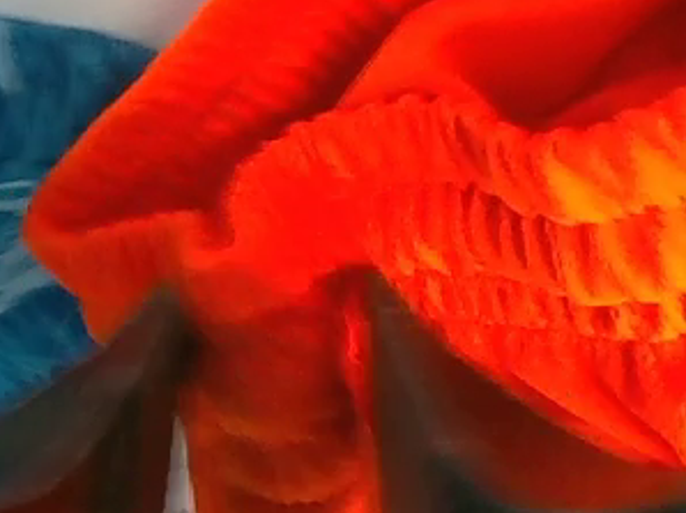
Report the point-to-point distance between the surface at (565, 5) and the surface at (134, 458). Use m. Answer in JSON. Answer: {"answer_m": 0.10}
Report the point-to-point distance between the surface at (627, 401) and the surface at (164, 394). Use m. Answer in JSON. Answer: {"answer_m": 0.08}
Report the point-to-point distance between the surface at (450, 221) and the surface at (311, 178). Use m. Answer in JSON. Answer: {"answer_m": 0.02}
